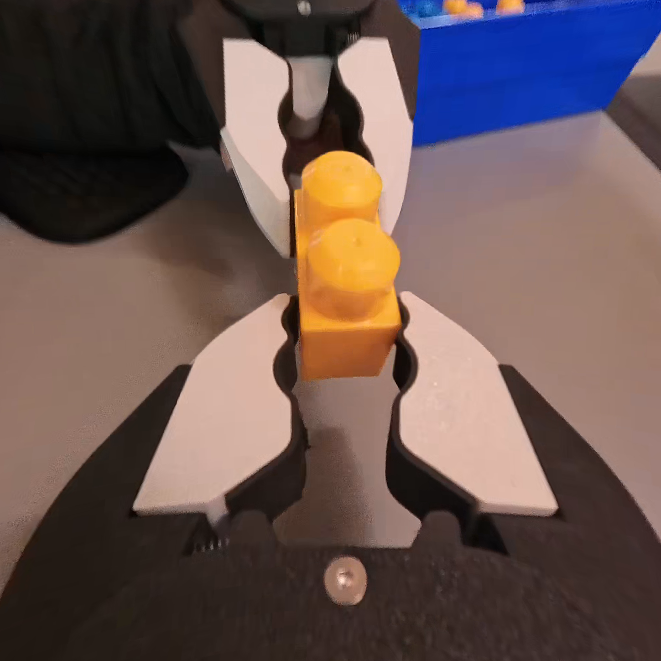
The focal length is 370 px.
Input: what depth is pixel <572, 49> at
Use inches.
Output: 11.7 in.
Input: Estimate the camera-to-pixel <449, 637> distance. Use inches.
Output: 1.8 in.
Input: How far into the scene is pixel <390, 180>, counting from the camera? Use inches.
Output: 5.8 in.
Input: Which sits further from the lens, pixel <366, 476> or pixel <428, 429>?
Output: Pixel <366, 476>.
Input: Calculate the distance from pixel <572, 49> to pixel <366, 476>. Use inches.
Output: 15.0 in.
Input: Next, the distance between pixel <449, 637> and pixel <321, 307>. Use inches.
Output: 3.0 in.
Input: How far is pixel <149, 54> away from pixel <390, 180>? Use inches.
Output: 8.0 in.
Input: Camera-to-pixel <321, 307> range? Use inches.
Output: 4.2 in.
